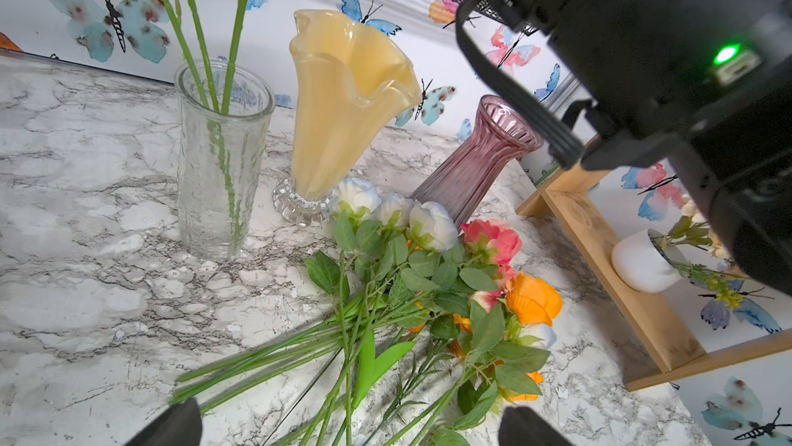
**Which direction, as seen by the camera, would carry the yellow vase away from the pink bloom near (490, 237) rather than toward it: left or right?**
left

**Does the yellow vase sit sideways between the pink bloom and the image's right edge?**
no

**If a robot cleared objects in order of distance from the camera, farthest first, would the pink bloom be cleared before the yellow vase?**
yes

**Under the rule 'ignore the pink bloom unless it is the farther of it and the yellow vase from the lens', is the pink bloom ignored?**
no

